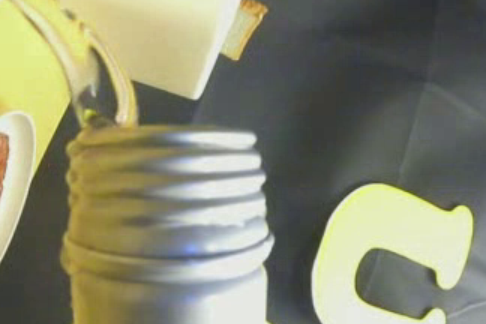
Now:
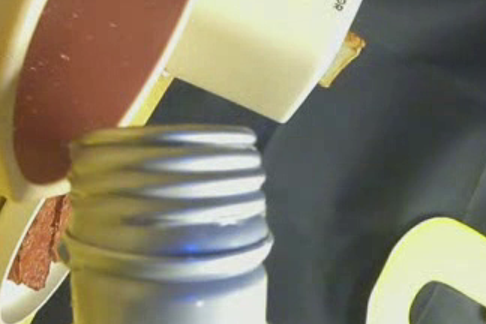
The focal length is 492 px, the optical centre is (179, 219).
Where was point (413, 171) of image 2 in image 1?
[339, 142]
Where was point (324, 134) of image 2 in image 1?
[245, 111]
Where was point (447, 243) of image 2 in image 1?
[384, 209]
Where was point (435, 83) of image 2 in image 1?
[351, 53]
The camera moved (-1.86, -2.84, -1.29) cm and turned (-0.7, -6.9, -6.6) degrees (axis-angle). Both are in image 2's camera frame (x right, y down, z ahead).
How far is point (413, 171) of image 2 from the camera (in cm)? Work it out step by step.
In image 1: (339, 142)
Lens distortion: too large to triangulate
Depth ≈ 74.8 cm
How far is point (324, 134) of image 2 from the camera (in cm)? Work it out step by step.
In image 1: (245, 111)
Lens distortion: too large to triangulate
Depth ≈ 74.0 cm
